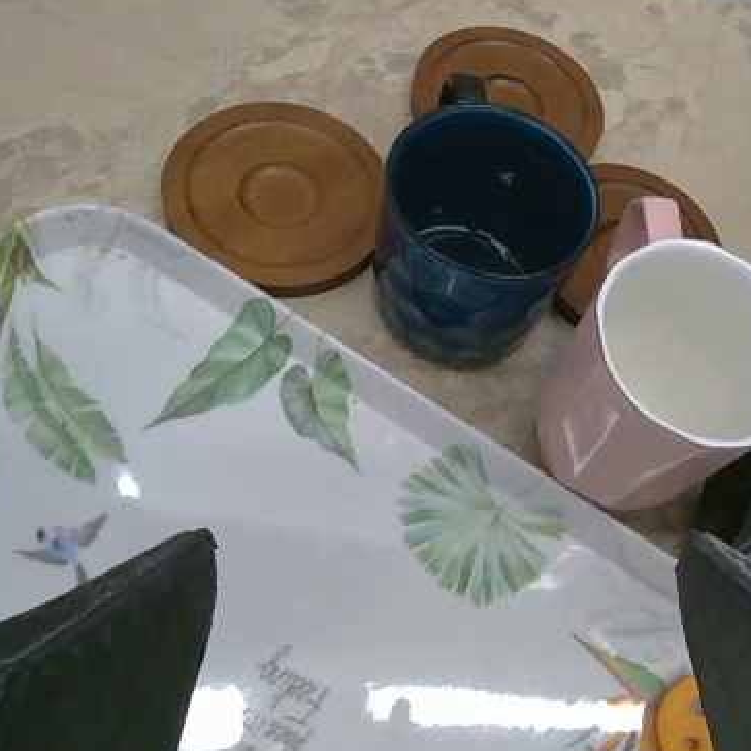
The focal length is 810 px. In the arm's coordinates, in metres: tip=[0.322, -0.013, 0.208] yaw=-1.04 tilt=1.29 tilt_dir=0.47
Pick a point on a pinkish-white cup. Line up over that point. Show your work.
Pinkish-white cup: pixel (683, 368)
Going straight down, the gripper lands at: (364, 682)
Gap right in the picture ≈ 0.116 m
Gap up in the picture ≈ 0.115 m
Picture right, in the arm's axes = (cos(yaw), sin(yaw)) = (cos(-1.04), sin(-1.04)) = (0.506, -0.862)
Picture up, in the arm's axes = (-sin(yaw), cos(yaw)) = (0.862, 0.506)
Move = gap right × picture right + gap up × picture up = 0.116 × (0.506, -0.862) + 0.115 × (0.862, 0.506) = (0.158, -0.042) m
New position = tip + move = (0.322, -0.013) + (0.158, -0.042) = (0.480, -0.055) m
Distance to move = √(0.158² + (-0.042)²) = 0.163 m
Lined up before the move (within 0.02 m)? 0.163 ≥ 0.02, so no
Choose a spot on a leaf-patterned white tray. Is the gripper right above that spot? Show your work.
Leaf-patterned white tray: pixel (444, 659)
Going straight down, the gripper lands at: (364, 682)
Gap right in the picture ≈ 0.031 m
Gap up in the picture ≈ 0.010 m
Picture right, in the arm's axes = (cos(yaw), sin(yaw)) = (cos(-1.04), sin(-1.04)) = (0.506, -0.862)
Picture up, in the arm's axes = (-sin(yaw), cos(yaw)) = (0.862, 0.506)
Move = gap right × picture right + gap up × picture up = 0.031 × (0.506, -0.862) + 0.010 × (0.862, 0.506) = (0.024, -0.022) m
New position = tip + move = (0.322, -0.013) + (0.024, -0.022) = (0.346, -0.035) m
Distance to move = √(0.024² + (-0.022)²) = 0.033 m
Lined up (within 0.02 m)? 0.033 ≥ 0.02, so no
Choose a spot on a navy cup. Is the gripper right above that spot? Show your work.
Navy cup: pixel (490, 199)
Going straight down, the gripper lands at: (364, 682)
Gap right in the picture ≈ 0.042 m
Gap up in the picture ≈ 0.211 m
Picture right, in the arm's axes = (cos(yaw), sin(yaw)) = (cos(-1.04), sin(-1.04)) = (0.506, -0.862)
Picture up, in the arm's axes = (-sin(yaw), cos(yaw)) = (0.862, 0.506)
Move = gap right × picture right + gap up × picture up = 0.042 × (0.506, -0.862) + 0.211 × (0.862, 0.506) = (0.203, 0.071) m
New position = tip + move = (0.322, -0.013) + (0.203, 0.071) = (0.525, 0.058) m
Distance to move = √(0.203² + 0.071²) = 0.215 m
Lined up (within 0.02 m)? 0.215 ≥ 0.02, so no
